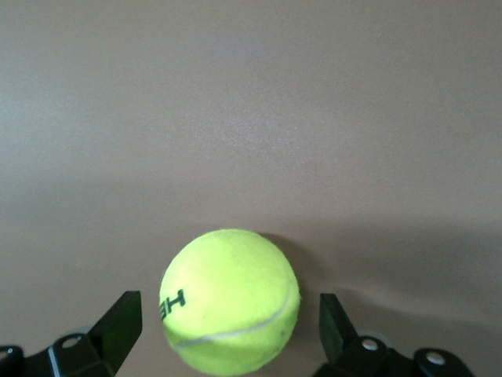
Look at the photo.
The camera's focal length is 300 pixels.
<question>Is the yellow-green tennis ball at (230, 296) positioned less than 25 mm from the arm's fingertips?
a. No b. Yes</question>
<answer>a</answer>
